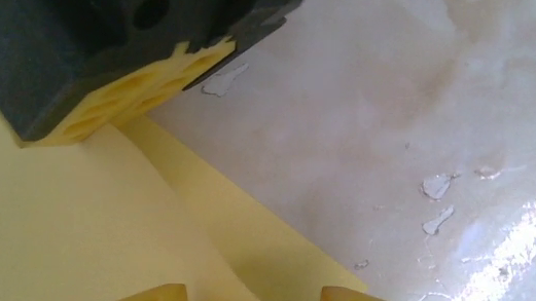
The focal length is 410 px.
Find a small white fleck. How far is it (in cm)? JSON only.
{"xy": [432, 227], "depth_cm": 11.7}
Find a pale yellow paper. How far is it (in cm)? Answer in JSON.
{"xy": [45, 234], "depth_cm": 12.9}
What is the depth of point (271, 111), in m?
0.127
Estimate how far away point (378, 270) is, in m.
0.118
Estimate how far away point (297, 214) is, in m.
0.122
